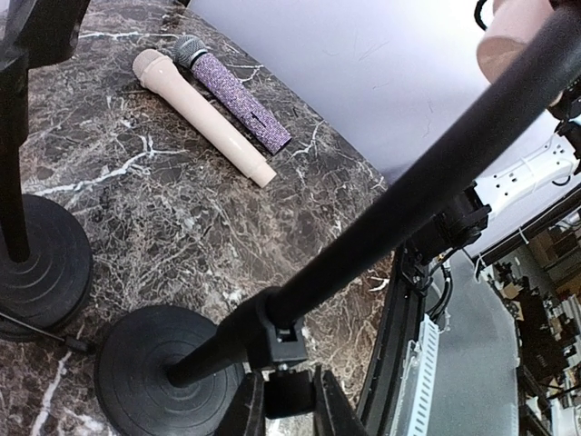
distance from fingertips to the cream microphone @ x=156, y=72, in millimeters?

around 360 millimeters

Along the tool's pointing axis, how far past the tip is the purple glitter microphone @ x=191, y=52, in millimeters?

around 395 millimeters

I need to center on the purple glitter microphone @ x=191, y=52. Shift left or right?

left

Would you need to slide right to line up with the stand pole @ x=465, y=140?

yes

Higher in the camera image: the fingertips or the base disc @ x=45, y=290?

the base disc @ x=45, y=290

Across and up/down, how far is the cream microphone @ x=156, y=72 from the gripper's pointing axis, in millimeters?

left: 156 millimeters and up: 116 millimeters

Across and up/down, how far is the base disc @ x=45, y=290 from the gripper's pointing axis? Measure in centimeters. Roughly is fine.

left: 16 centimeters and down: 2 centimeters

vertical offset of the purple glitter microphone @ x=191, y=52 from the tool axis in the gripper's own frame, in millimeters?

up: 148 millimeters

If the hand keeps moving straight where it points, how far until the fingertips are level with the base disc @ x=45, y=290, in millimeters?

around 63 millimeters

